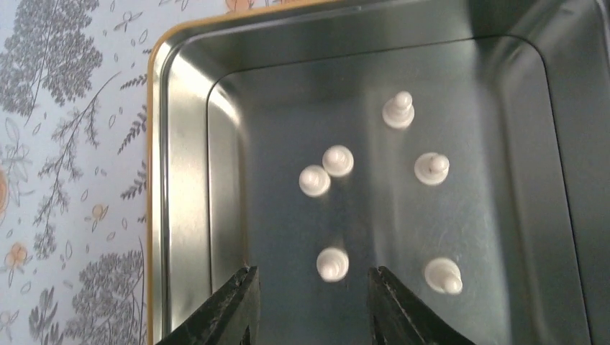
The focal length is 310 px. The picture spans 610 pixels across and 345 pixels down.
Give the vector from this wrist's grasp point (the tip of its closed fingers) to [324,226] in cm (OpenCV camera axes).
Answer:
(0.8, -0.5, 7.1)

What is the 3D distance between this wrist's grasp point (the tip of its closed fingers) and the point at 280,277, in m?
0.080

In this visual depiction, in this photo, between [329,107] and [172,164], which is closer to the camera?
[172,164]

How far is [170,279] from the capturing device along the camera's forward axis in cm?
14.0

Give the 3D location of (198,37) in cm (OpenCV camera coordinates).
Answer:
(-5.1, -6.4, 14.6)

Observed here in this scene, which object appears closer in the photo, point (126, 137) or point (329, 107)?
point (329, 107)

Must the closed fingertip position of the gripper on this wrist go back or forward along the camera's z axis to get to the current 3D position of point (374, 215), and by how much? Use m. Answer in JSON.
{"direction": "forward", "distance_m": 0.066}

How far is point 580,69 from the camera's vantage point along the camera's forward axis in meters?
0.136

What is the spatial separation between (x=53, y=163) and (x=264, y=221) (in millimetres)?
154

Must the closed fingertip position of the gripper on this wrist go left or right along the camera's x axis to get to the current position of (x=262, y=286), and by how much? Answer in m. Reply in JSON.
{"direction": "left", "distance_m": 0.026}

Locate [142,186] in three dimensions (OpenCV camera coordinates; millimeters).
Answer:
(-102, 9, 193)

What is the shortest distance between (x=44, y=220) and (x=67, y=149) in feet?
0.160

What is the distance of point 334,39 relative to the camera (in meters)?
0.156

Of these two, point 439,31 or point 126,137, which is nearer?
point 439,31

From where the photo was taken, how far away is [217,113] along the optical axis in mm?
181

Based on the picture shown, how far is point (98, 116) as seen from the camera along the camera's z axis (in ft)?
0.670

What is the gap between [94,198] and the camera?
198 mm

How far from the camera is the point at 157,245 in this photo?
5.29 inches

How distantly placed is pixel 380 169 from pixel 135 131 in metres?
0.154

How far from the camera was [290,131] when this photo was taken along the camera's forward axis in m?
0.174

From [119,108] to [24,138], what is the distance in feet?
0.251

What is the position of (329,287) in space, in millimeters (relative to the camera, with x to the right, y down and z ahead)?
(12, 61, 163)

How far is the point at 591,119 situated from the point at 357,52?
110mm

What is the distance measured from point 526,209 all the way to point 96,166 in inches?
9.79

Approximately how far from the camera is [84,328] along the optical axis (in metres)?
0.189
